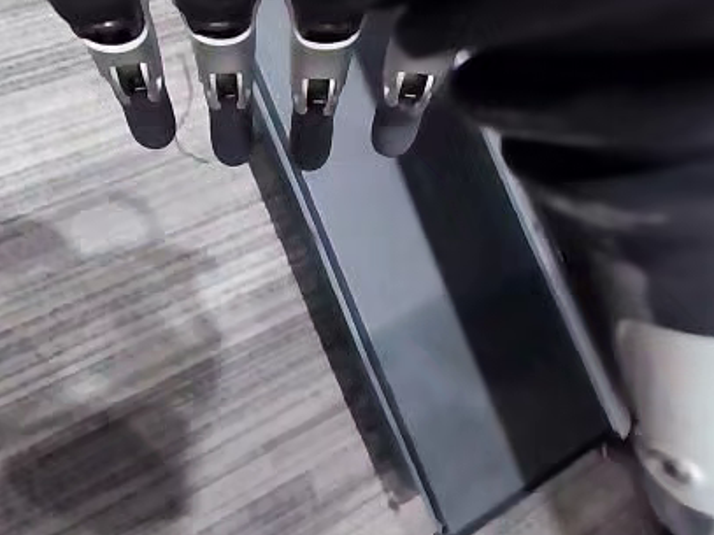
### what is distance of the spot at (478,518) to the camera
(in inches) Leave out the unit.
22.5

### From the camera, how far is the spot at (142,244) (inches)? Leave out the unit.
21.9

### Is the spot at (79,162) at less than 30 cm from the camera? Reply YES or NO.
NO

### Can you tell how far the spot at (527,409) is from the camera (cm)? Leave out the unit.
61.0

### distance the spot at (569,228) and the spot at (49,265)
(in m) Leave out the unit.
0.557

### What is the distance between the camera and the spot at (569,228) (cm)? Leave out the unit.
8.4

